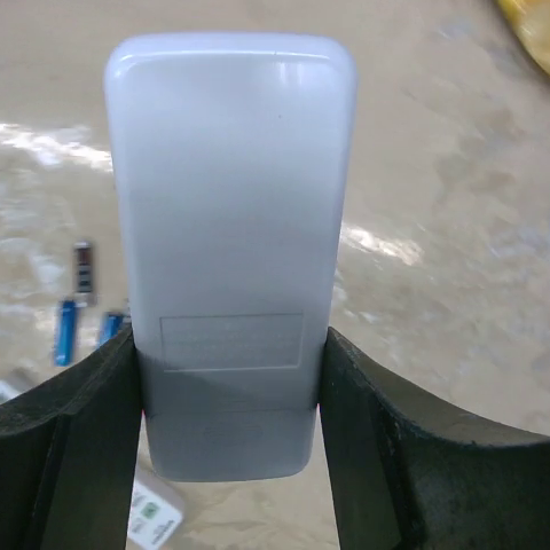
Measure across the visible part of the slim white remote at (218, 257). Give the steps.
True span ≈ 5.0 cm
Edges: (125, 257), (336, 257)
Span in pixels = 336 - 125 = 211 px
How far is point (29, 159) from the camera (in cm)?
28.7
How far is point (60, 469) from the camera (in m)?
0.070
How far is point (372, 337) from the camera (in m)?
0.289
